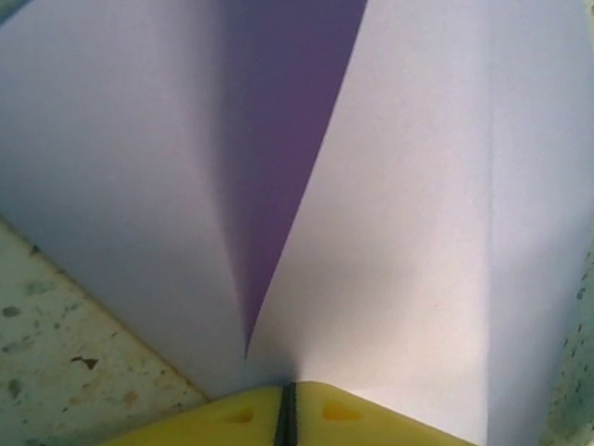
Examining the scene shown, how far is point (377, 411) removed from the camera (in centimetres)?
7.8

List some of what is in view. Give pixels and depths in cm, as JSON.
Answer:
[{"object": "paper", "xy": [393, 146], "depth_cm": 9.1}]

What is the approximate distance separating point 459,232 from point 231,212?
0.166 ft

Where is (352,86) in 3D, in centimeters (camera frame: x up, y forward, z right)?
(2.0, 8.2, 0.8)

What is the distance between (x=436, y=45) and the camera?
90mm

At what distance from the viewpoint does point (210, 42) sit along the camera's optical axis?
67mm

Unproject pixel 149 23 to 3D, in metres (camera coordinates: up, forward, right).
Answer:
(0.022, 0.062, -0.017)

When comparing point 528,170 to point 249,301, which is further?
point 528,170

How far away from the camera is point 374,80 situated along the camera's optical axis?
0.084m

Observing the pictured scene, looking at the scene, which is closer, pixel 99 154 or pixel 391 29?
pixel 99 154

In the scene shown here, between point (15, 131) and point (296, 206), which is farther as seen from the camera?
point (296, 206)

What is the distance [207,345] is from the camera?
3.16 inches

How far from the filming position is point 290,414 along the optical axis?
7.9 cm

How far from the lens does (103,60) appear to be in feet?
0.198

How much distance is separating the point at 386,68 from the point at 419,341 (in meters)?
0.053

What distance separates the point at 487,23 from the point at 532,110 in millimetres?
25

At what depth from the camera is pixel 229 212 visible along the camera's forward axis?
76 millimetres

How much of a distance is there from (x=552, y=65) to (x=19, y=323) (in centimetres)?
10.5
